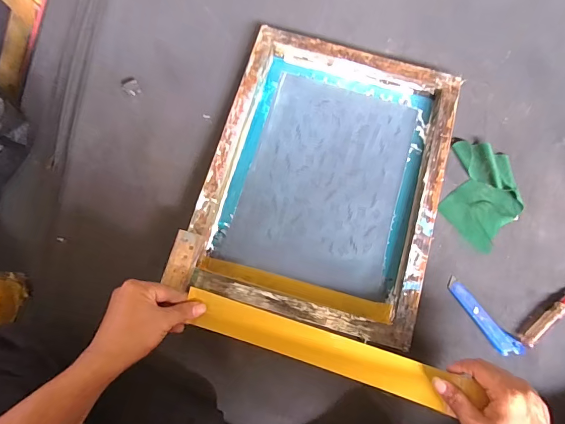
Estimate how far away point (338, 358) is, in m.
0.473
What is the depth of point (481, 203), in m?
0.626
